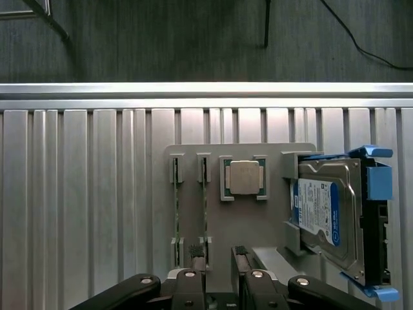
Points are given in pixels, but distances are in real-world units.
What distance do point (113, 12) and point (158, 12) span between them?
0.705 feet

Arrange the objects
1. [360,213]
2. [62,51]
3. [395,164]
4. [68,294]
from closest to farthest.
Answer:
[360,213] → [68,294] → [395,164] → [62,51]

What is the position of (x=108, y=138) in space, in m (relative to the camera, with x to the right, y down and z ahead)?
(-0.132, -0.026, 0.345)

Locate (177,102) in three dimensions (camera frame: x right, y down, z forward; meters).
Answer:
(-0.040, -0.077, 0.351)

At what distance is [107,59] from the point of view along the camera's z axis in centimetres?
118.3

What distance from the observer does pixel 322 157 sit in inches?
11.40

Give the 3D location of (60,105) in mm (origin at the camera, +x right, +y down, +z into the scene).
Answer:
(-198, -71, 343)

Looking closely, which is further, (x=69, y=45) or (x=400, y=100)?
(x=69, y=45)

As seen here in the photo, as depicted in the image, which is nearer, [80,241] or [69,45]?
[80,241]

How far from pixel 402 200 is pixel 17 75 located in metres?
1.475

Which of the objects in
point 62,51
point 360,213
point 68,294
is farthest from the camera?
point 62,51

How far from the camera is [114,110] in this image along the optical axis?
1.138 feet

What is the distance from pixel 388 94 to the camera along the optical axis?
0.367 metres

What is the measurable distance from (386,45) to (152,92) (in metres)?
1.454

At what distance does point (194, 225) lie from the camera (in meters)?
0.338

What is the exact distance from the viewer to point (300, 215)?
0.309 metres

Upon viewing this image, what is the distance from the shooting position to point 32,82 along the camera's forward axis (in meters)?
1.162

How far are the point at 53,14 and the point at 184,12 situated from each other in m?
0.620

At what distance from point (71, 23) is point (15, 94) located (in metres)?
1.080

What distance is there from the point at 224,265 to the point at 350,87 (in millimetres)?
309

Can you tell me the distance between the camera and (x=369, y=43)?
4.213 ft

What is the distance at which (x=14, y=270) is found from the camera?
33.3 cm

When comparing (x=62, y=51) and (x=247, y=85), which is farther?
(x=62, y=51)
